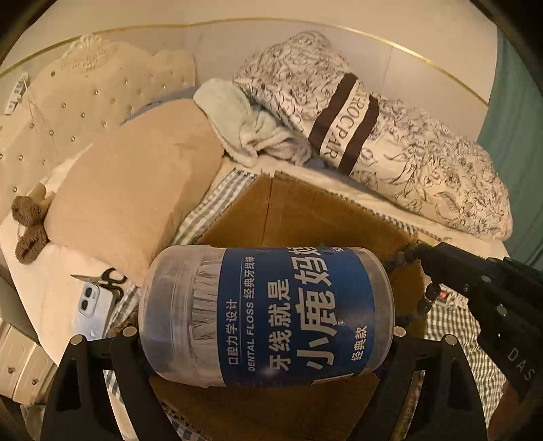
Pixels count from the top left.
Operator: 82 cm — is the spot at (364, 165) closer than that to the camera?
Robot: Yes
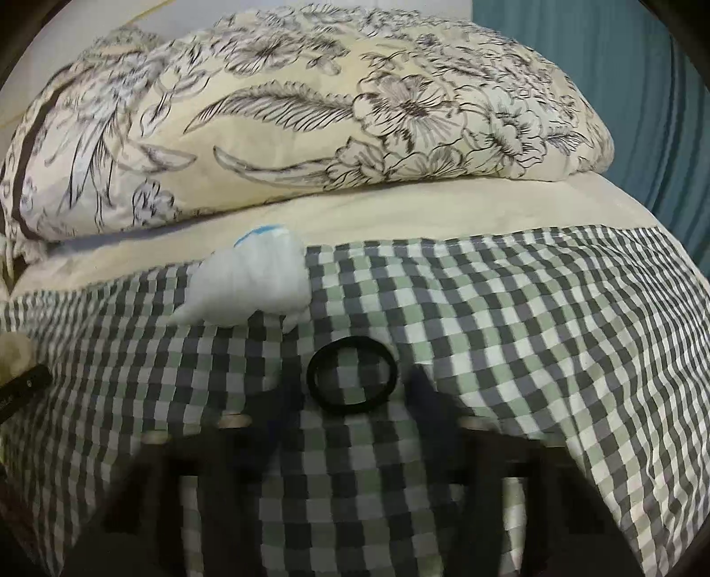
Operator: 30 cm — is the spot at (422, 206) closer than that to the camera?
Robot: Yes
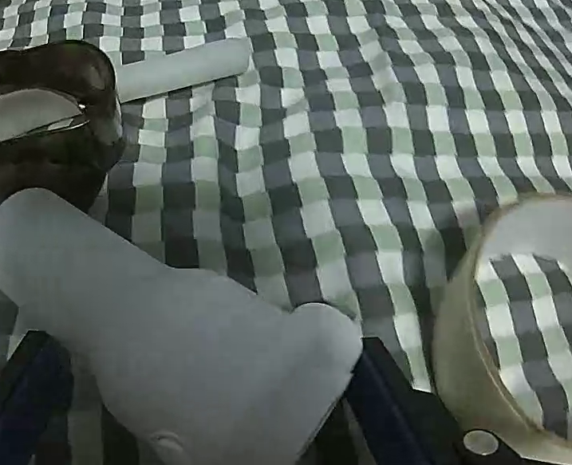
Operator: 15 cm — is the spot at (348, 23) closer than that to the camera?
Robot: No
